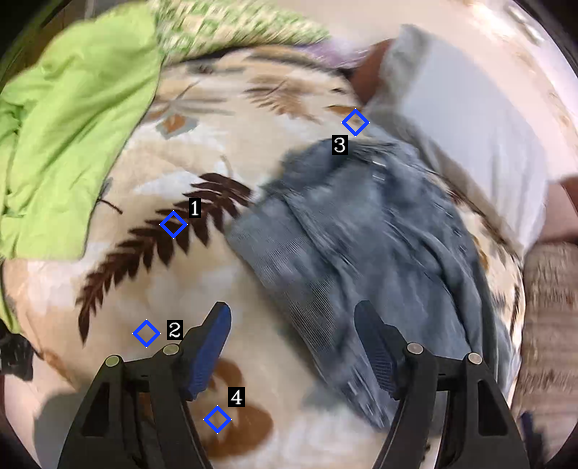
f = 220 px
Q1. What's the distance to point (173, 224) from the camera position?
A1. Approx. 7.8 inches.

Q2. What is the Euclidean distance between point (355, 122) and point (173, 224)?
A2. Approx. 15.3 inches.

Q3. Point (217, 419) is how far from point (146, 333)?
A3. Approx. 3.8 inches.

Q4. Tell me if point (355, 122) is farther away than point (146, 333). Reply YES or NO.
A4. YES.

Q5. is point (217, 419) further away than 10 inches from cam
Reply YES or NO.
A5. NO.

